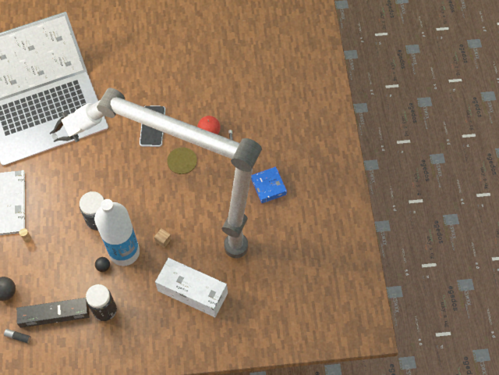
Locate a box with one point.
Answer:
[268, 184]

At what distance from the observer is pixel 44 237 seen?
2.469m

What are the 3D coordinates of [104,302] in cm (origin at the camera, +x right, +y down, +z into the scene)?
(-38.0, 30.2, 225.0)

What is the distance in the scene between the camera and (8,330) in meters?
2.326

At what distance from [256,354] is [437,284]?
1.240 m

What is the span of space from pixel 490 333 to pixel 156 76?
1.590m

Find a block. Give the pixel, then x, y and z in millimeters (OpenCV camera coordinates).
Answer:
[162,237], at (-246, 142, 2427)

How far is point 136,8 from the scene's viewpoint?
2.831m

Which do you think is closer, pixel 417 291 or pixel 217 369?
pixel 217 369

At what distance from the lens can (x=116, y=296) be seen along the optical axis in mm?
2386

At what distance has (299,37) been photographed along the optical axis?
9.097 ft

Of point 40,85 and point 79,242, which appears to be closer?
point 79,242

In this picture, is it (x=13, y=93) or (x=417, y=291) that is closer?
(x=13, y=93)

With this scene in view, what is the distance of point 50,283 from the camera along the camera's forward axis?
240.4 centimetres

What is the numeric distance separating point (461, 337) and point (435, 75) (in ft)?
3.859

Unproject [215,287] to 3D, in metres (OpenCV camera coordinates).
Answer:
(-0.092, 0.269, 2.316)

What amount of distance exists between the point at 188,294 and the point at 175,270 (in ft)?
0.254

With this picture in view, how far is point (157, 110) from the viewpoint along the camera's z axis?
2645 millimetres

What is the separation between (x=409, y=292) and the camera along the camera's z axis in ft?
10.854
